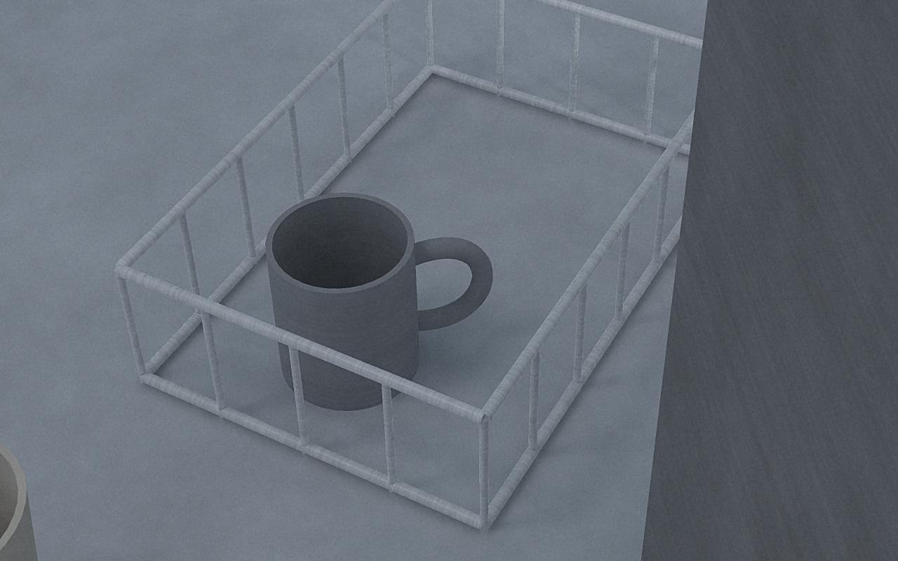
* **the mug @ (365, 313) depth (from camera) (millimetres):** 674
* **the spot at (654, 475) camera depth (millimetres):** 572
* **the spot at (721, 45) depth (from camera) (millimetres):** 421
* **true distance the mug @ (365, 313) to the spot at (654, 475) (millimetres):** 163
* **the spot at (329, 522) camera distance (millimetres):** 670
* **the spot at (593, 164) distance to camera (millimetres):** 842
* **distance the spot at (285, 266) to the spot at (593, 164) (millimetres):** 209
